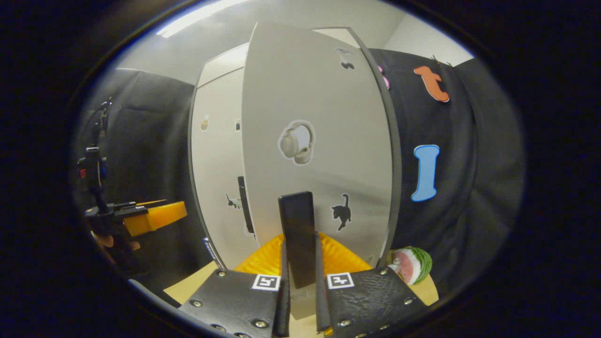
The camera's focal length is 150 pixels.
<question>I'd like the distance from the camera to the surface at (x=420, y=207).</question>
<answer>19.4 inches</answer>
<question>distance camera the surface at (x=403, y=229)</question>
<answer>21.4 inches</answer>
<question>Work out how far the surface at (x=421, y=147) is from the camera's viewpoint.</question>
<answer>18.0 inches</answer>
<question>Which of these two is further from the camera: the surface at (x=402, y=100), the surface at (x=332, y=268)?</question>
<answer>the surface at (x=402, y=100)</answer>
<question>I need to know if the surface at (x=424, y=220) is closer than 10 inches to the camera.</question>
<answer>no</answer>
<question>What is the distance between the surface at (x=421, y=147) and the surface at (x=420, y=207), measured point to point?</question>
<answer>11.6 inches</answer>
<question>How far back from the lens is the surface at (x=409, y=128)?</question>
<answer>18.5 inches</answer>
